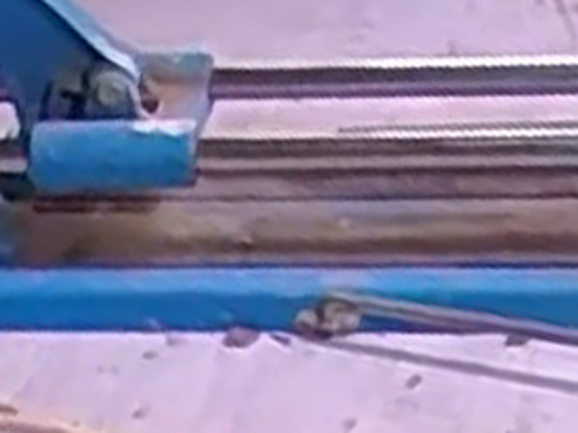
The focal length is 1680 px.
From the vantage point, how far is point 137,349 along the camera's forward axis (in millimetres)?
912

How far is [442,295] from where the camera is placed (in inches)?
36.14

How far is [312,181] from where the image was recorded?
0.975 metres

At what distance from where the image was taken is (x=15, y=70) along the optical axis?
0.940 metres

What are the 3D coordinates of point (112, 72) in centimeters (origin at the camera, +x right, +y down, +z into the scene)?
(-9.8, -7.9, 93.0)

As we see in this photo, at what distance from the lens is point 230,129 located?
1.002 m

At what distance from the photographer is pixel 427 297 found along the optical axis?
0.919m

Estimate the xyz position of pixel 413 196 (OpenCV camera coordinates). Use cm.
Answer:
(7.3, -1.1, 98.9)

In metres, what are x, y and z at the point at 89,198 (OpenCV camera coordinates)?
(-0.116, -0.010, 0.975)

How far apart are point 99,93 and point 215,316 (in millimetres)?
140

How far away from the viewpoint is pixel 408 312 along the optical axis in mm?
915

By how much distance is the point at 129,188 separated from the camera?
945mm

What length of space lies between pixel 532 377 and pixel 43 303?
0.903 ft

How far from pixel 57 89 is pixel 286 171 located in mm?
140

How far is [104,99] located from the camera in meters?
0.943
